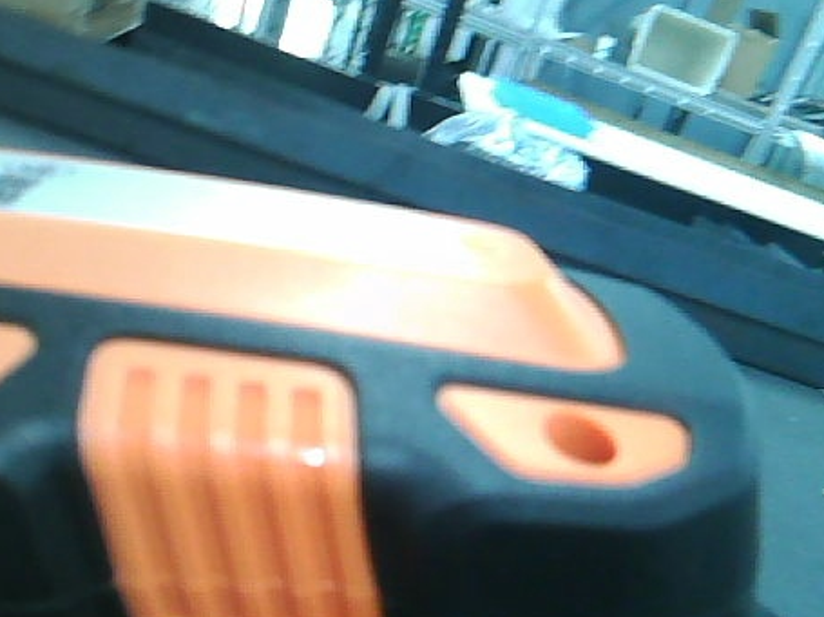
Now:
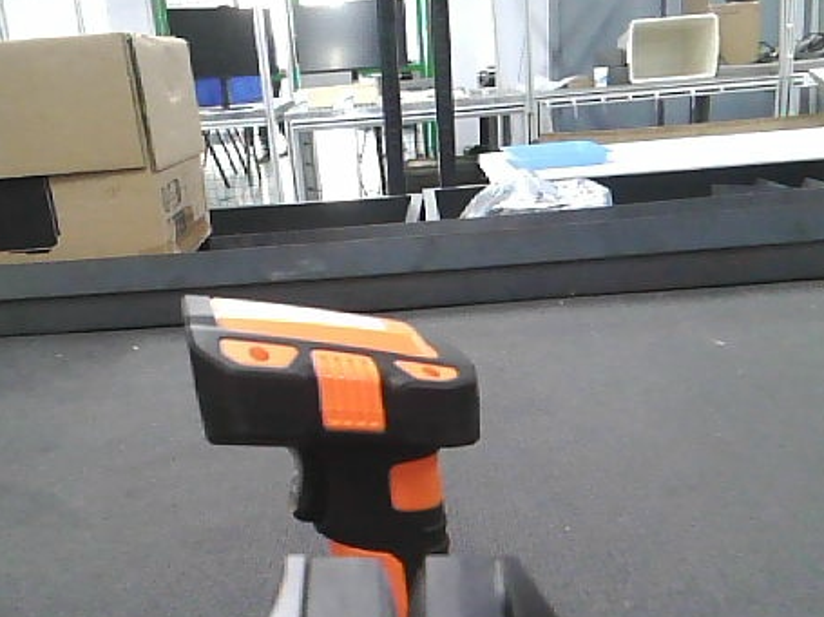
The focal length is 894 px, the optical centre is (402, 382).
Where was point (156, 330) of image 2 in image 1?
[15, 122]
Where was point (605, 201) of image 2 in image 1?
[581, 184]
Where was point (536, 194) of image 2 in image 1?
[515, 145]
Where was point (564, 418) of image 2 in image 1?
hidden
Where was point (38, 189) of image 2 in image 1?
out of view
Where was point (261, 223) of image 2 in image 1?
[202, 43]
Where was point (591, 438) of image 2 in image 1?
hidden
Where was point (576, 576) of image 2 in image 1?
out of view
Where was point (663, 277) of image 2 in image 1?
hidden
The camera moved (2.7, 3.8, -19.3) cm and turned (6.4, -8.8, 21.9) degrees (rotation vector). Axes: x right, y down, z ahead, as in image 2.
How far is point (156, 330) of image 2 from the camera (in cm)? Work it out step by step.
In image 1: (15, 122)
Lens distortion: small
With the camera's turn undone = (15, 122) rotated by (-6.4, 8.8, -21.9) degrees = (126, 362)
Shift in y = 362 - 330 = 32 px
Pixels from centre = 362 - 382 = -20 px
Depth = (focal length * move down - pixels from centre * move ahead) / shift = (894 * 3.8 - (-20) * (-19.3)) / 32 = (3397.2 - 386) / 32 = 3011.2 / 32 = 94.1 cm
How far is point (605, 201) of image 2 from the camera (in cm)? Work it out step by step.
In image 1: (581, 184)
Lens distortion: small
With the camera's turn undone = (581, 184) rotated by (-6.4, 8.8, -21.9) degrees = (649, 200)
Shift in x = 649 - 605 = 44 px
Pixels from centre = 649 - 402 = 247 px
Depth = (focal length * move right - pixels from centre * move ahead) / shift = (894 * 2.7 - 247 * (-19.3)) / 44 = (2413.8 - (-4767.1)) / 44 = 7180.9 / 44 = 163.2 cm
